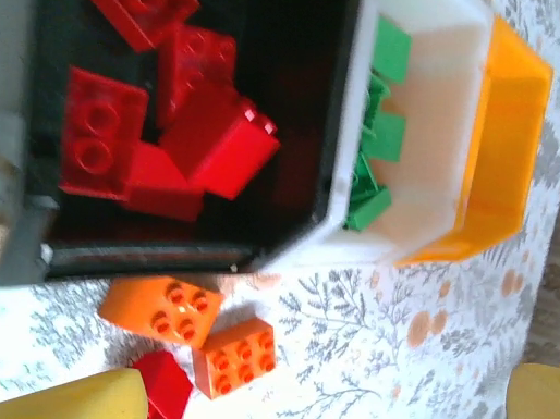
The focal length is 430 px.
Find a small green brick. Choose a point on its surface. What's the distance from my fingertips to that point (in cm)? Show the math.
Where the fingertips would meet: at (326, 385), depth ≈ 9.4 cm
Small green brick: at (393, 41), depth ≈ 27.2 cm
Forward = object depth - fingertip depth = 27.2 - 9.4 = 17.8 cm
Right of the fingertips ≈ 4.7 cm
Down from the fingertips ≈ -15.6 cm
Distance = √(forward² + right² + down²) = √(17.8² + 4.7² + (-15.6)²) = 24.1 cm
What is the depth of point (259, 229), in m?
0.218
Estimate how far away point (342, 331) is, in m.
0.351
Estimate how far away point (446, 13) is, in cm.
25.2
